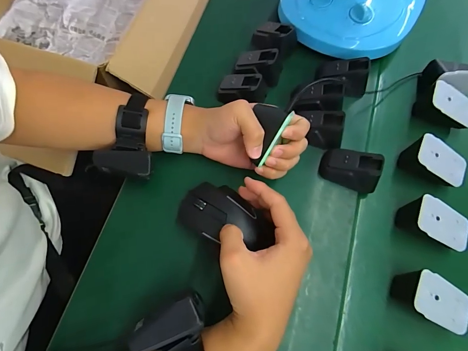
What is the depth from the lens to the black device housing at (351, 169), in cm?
34.4
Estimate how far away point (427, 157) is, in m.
0.329
